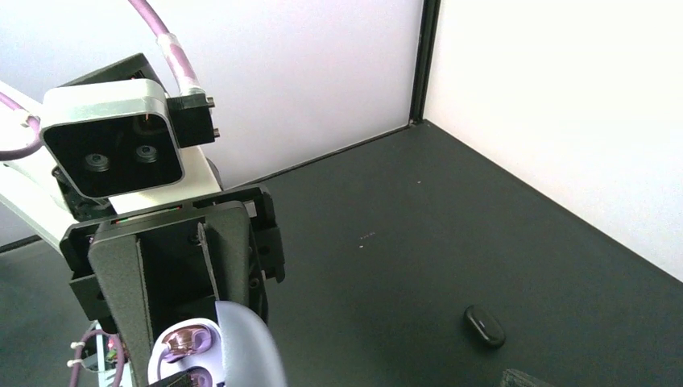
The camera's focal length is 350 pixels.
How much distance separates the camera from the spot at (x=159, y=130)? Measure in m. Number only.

0.136

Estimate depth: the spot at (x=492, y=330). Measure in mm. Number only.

493

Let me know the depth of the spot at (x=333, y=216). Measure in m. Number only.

0.700

